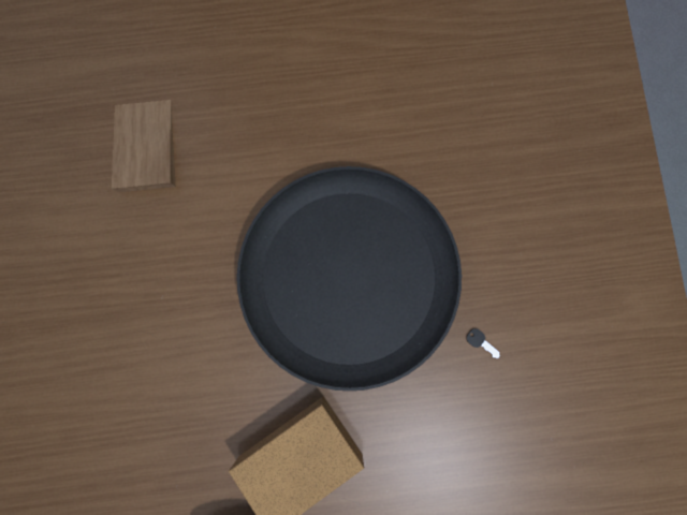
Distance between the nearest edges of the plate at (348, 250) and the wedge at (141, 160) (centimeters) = 10.2
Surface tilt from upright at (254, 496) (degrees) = 90
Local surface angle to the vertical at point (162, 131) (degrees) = 81
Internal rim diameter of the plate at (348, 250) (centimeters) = 22.4
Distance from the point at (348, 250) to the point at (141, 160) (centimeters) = 24.6
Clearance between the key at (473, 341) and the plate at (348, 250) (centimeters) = 3.1
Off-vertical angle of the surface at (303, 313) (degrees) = 90
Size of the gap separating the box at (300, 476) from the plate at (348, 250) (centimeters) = 1.3
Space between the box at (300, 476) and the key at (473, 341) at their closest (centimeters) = 15.7
